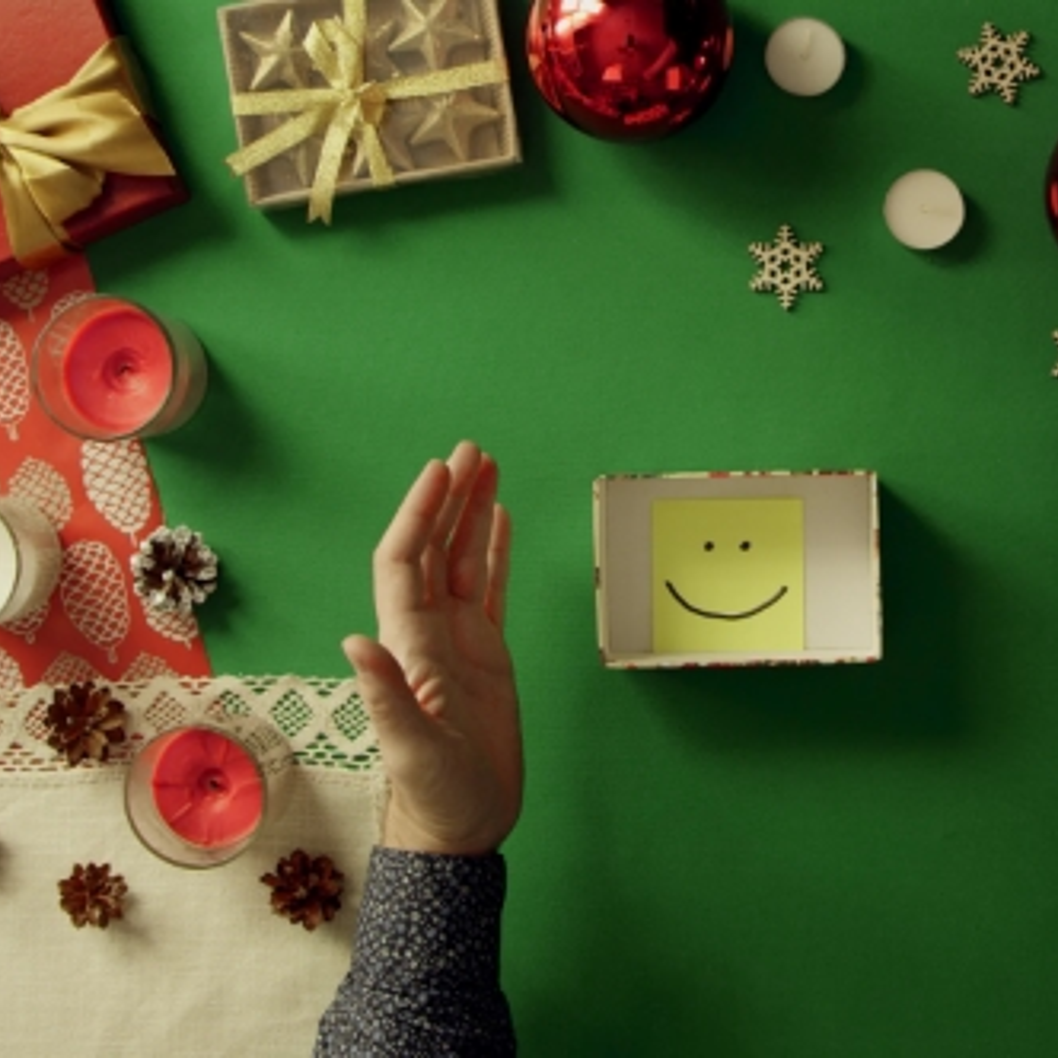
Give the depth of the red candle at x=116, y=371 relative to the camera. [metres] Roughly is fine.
0.88 metres
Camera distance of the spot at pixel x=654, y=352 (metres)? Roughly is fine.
0.86 metres
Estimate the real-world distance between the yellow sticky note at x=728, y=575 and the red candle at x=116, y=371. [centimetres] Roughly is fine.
32 centimetres
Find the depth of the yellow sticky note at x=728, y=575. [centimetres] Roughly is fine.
83 centimetres
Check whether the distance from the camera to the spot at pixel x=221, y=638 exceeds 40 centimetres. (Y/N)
Y
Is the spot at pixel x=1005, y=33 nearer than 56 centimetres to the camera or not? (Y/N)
N
